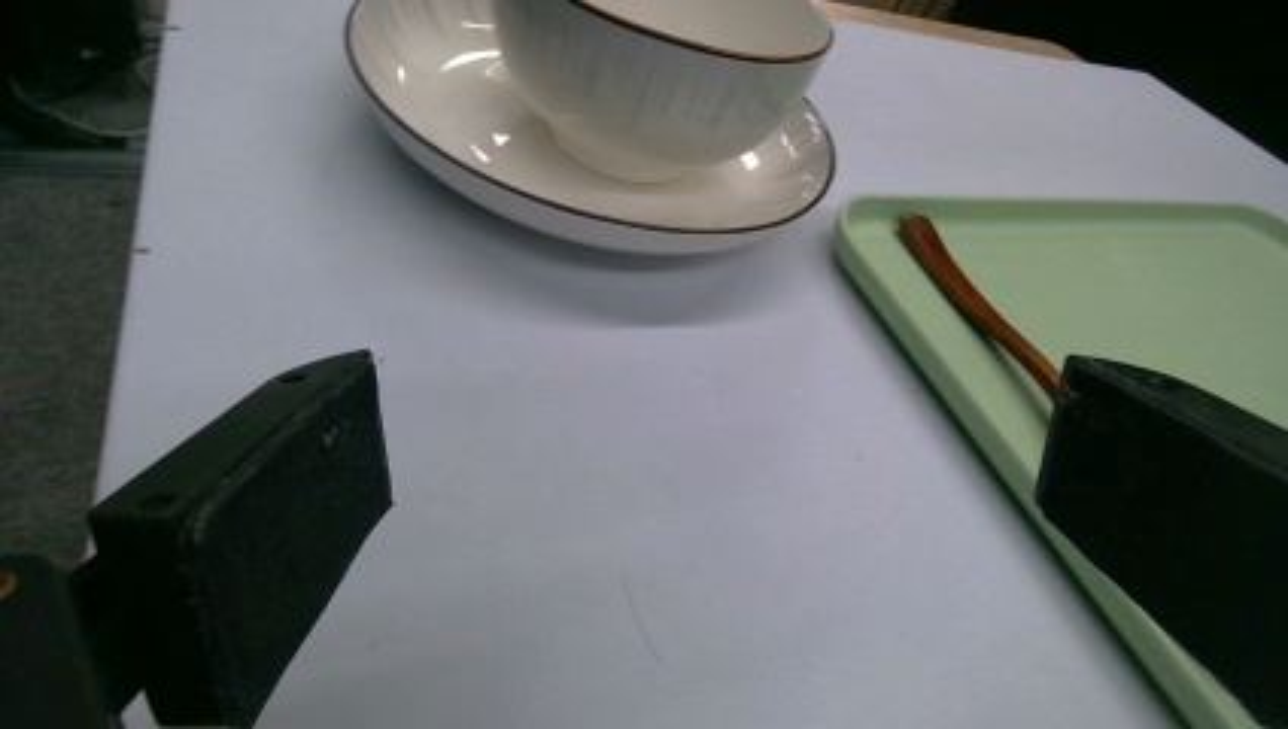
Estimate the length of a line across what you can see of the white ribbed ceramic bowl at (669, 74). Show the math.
Real size ≈ 9.0 cm
Opposite edges: (524, 91), (803, 91)
Apparent size = 803 - 524 = 279 px
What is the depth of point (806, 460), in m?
0.198
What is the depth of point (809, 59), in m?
0.196
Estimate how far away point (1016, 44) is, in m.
0.663
